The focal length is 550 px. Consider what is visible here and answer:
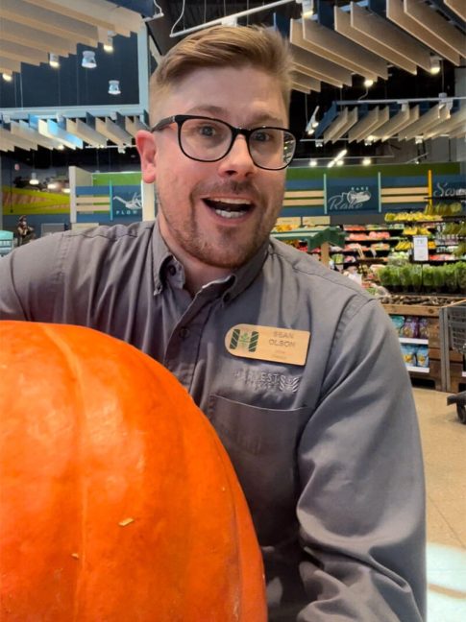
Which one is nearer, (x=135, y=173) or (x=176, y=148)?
(x=176, y=148)

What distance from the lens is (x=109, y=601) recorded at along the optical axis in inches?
20.3

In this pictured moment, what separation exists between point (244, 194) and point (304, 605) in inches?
29.2

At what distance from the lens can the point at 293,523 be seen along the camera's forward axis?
3.33 ft

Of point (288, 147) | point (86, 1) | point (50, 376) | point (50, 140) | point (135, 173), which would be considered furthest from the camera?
point (135, 173)

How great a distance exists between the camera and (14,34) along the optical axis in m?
5.09

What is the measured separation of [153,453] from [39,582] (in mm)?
159

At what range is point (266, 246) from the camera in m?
1.17

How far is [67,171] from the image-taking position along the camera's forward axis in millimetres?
20672

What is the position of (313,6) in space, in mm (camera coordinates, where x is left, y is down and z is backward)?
(-930, -3516, -6297)

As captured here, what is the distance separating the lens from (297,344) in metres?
1.01

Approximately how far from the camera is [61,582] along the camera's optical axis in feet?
1.69

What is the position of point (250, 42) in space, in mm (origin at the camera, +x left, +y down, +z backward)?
(-32, -504, -1025)

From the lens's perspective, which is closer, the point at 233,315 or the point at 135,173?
the point at 233,315

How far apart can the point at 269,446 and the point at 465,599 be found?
1836 millimetres

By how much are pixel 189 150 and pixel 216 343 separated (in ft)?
1.21

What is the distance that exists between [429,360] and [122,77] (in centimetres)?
1017

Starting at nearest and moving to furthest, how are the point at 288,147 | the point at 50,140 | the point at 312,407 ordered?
the point at 312,407
the point at 288,147
the point at 50,140

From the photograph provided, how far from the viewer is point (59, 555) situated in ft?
1.72

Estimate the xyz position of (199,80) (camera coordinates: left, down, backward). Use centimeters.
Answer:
(6, -44, -103)

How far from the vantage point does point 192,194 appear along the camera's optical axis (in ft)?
3.43

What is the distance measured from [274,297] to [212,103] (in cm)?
39

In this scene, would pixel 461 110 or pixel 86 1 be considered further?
pixel 461 110
